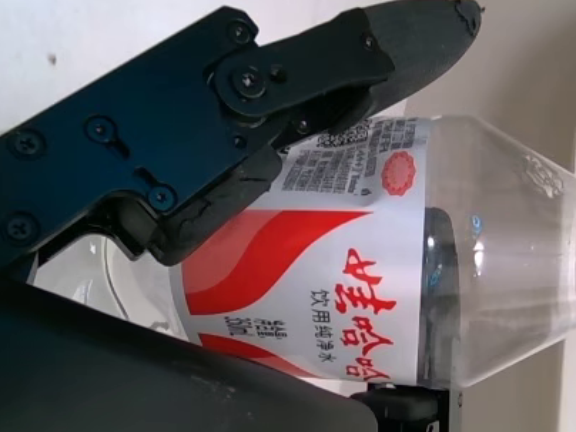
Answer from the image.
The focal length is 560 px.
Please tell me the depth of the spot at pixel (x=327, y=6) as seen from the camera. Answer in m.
0.523 m.
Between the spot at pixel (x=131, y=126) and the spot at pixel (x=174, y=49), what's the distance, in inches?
0.5 in.
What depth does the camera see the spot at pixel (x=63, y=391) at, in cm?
5.5 cm.
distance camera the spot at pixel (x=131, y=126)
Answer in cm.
7.9 cm.
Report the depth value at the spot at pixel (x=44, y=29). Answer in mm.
254 mm.
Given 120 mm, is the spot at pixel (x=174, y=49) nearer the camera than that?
Yep.
